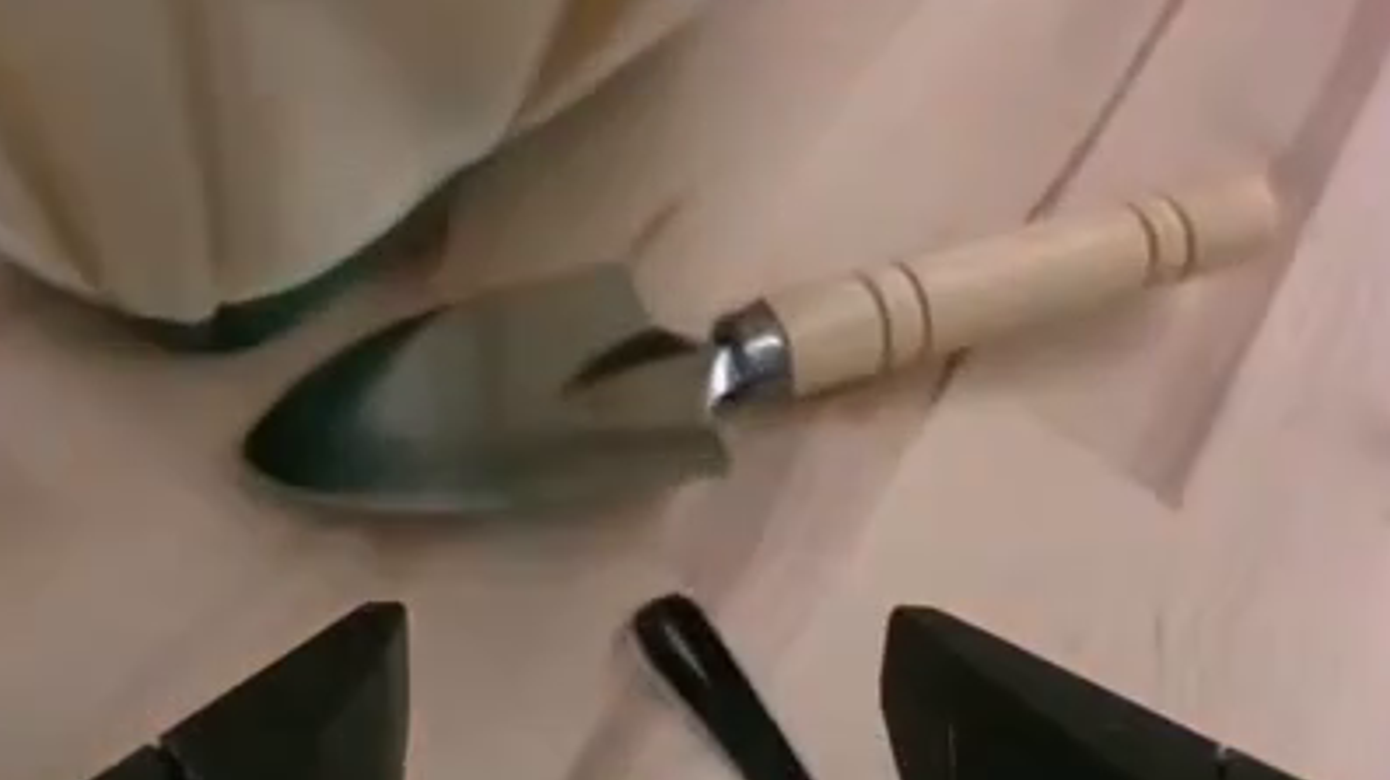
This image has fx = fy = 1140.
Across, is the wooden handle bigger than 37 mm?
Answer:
no
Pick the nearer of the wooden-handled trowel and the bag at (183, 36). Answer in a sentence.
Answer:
Between the wooden-handled trowel and the bag at (183, 36), the one that comes first in depth is the bag.
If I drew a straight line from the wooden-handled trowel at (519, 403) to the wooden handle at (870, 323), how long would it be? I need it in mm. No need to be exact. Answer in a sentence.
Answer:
In the real scene, the wooden-handled trowel at (519, 403) and the wooden handle at (870, 323) are separated by 58 mm, point to point.
